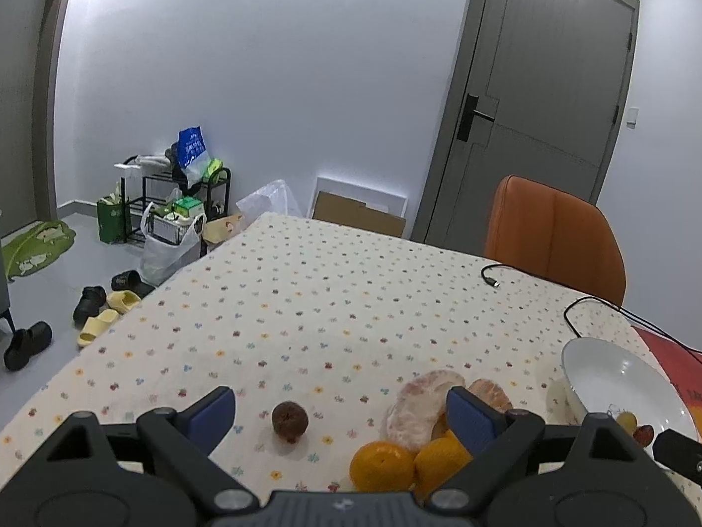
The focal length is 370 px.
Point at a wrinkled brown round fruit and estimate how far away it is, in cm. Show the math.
Location: (289, 419)
Endpoints: (275, 407), (303, 433)
Apparent span = √((303 − 275)² + (433 − 407)²) = 38 px
Physical span ≈ 2.5 cm
Depth = focal length × physical span ÷ apparent span = 370 × 2.5 ÷ 38 = 24.3 cm
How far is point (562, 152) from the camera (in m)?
1.441
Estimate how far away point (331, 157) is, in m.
1.688
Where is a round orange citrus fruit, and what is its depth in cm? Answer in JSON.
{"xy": [380, 466], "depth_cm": 20.0}
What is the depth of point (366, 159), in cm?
166.8
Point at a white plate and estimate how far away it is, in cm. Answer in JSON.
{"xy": [607, 379], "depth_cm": 35.0}
